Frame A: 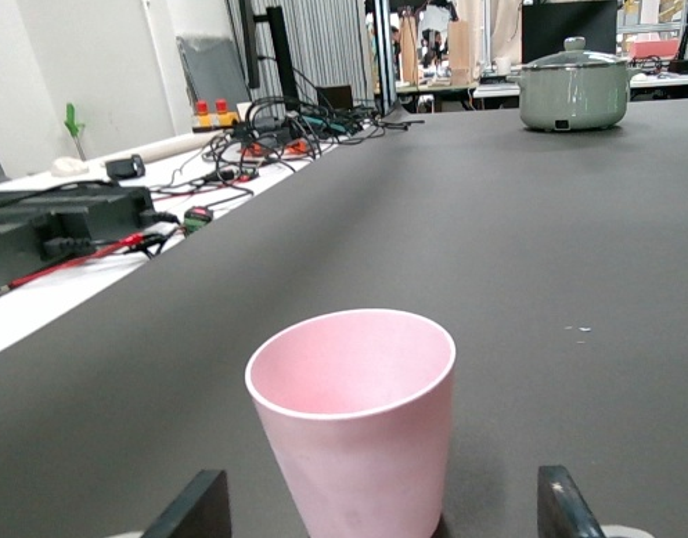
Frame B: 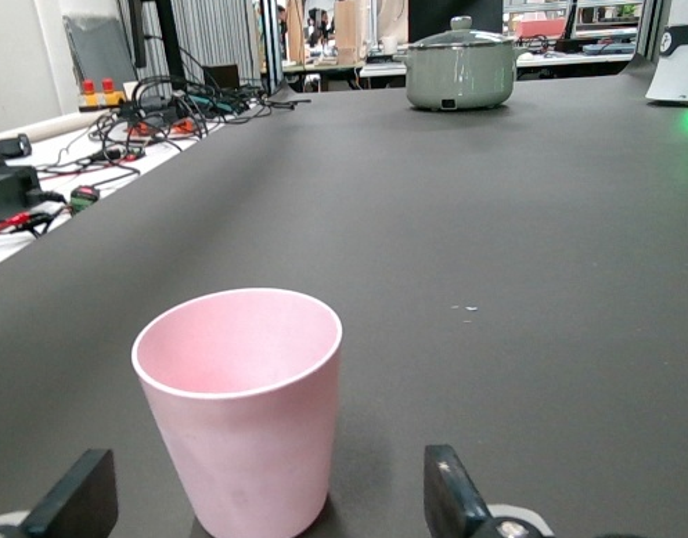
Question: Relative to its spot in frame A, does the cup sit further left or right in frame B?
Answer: left

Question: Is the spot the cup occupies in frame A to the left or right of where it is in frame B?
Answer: right

